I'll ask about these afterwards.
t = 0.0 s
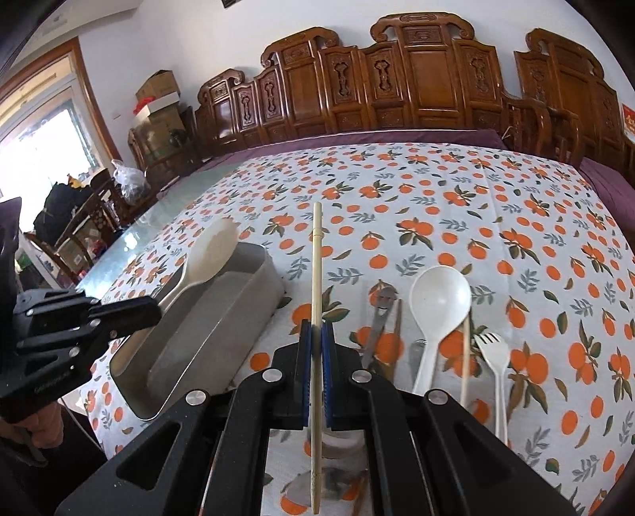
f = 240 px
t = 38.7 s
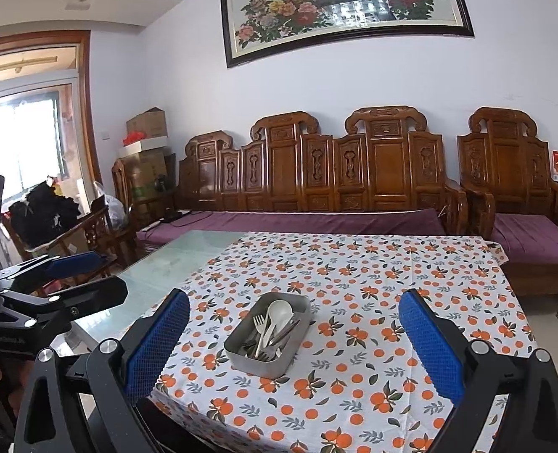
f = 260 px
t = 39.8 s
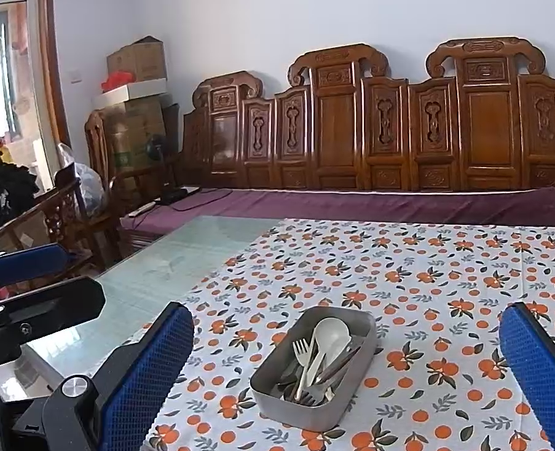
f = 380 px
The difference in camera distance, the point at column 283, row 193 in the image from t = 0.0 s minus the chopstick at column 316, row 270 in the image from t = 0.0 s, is 32.5 centimetres.
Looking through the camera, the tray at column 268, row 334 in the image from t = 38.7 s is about 51.3 centimetres away.
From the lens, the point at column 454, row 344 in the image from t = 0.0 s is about 17.2 centimetres away.
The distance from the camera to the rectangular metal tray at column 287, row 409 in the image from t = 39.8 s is 44.4 centimetres.
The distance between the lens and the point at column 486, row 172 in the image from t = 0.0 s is 34.9 centimetres.
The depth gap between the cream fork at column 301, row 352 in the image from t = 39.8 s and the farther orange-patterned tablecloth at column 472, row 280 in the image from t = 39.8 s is 9.9 centimetres.
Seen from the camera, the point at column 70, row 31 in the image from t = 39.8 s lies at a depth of 203.9 centimetres.
